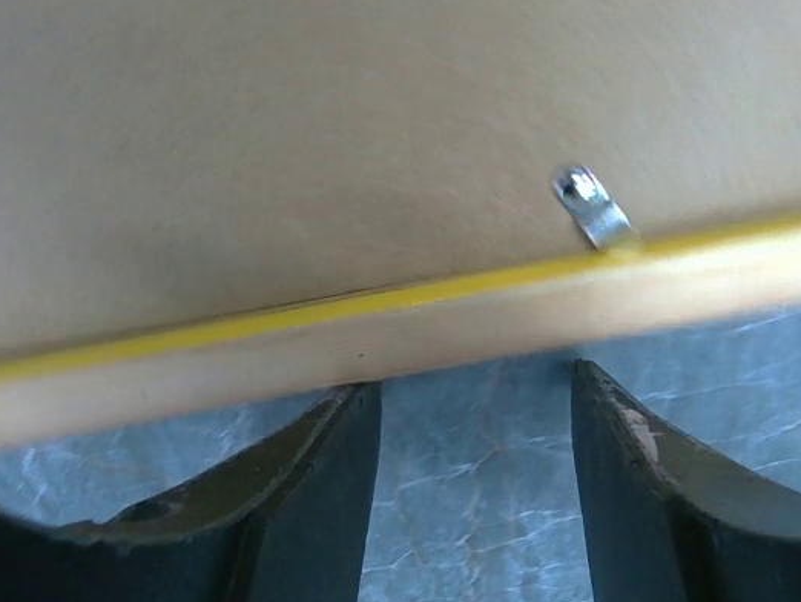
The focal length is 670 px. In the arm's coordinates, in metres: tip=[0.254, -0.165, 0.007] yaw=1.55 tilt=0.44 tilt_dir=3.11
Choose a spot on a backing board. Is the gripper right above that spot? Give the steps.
Backing board: pixel (281, 105)
Spot straight below the gripper: (472, 371)
Gap right in the image ≈ -0.037 m
Gap up in the image ≈ 0.058 m
Image right, in the arm's axes = (cos(yaw), sin(yaw)) = (cos(1.55), sin(1.55)) = (0.021, 1.000)
Image up, in the arm's axes = (-sin(yaw), cos(yaw)) = (-1.000, 0.021)
Move = gap right × image right + gap up × image up = -0.037 × (0.021, 1.000) + 0.058 × (-1.000, 0.021) = (-0.059, -0.036) m
New position = tip + move = (0.254, -0.165) + (-0.059, -0.036) = (0.195, -0.201) m
Distance to move = √((-0.059)² + (-0.036)²) = 0.069 m
Lined up (within 0.02 m)? 0.069 ≥ 0.02, so no
